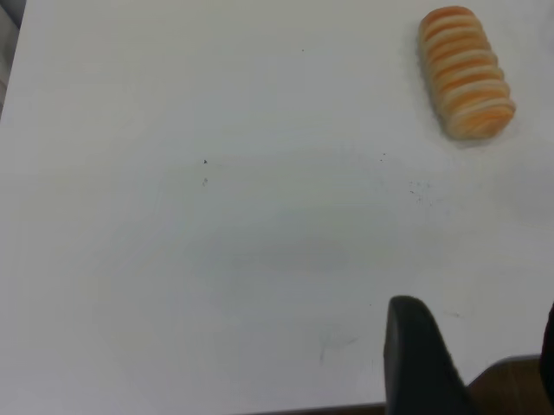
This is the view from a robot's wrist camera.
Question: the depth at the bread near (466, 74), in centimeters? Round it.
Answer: 48 centimeters

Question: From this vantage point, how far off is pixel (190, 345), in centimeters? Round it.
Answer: 43 centimeters

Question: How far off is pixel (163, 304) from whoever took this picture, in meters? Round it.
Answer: 0.45 meters

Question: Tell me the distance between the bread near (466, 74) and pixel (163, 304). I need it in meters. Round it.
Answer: 0.33 meters

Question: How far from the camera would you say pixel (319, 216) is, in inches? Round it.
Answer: 19 inches

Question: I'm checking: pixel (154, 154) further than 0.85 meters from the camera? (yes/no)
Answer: no

